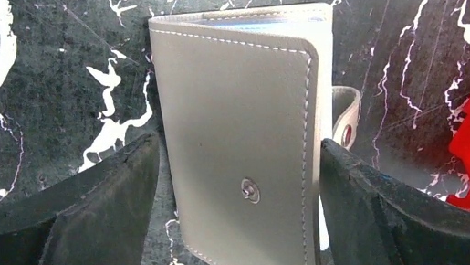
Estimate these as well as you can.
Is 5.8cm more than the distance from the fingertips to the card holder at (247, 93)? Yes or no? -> Yes
